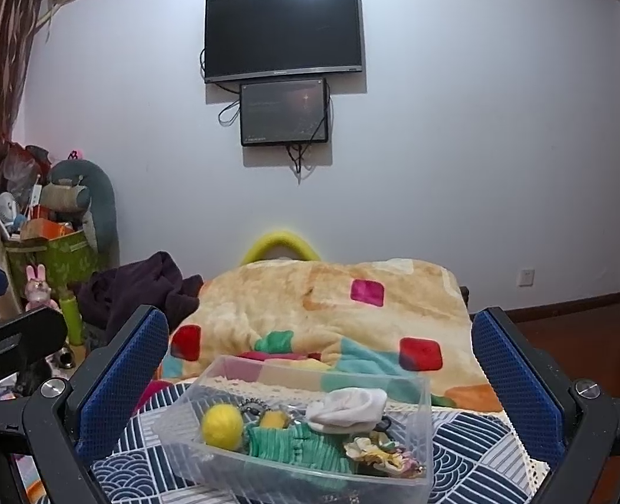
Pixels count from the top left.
the surface at 326,485 distance from lens (m) = 0.25
the surface at 543,369 depth estimate (m) = 0.09
true distance the surface at 543,369 to the surface at 99,15 (m) = 2.31
shallower of the surface at 99,15 and the surface at 395,280 = surface at 395,280
depth at the surface at 573,223 (m) = 1.57
camera depth of the surface at 407,145 (m) = 1.55
